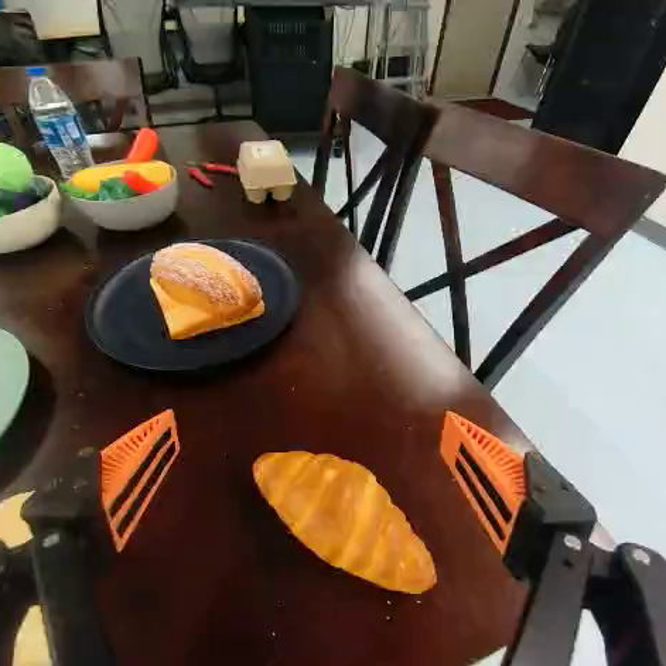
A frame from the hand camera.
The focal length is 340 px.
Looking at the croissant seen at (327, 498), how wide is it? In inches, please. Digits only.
2.4
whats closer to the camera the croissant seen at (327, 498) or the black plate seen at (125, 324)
croissant
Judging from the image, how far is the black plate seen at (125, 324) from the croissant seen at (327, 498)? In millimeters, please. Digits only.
304
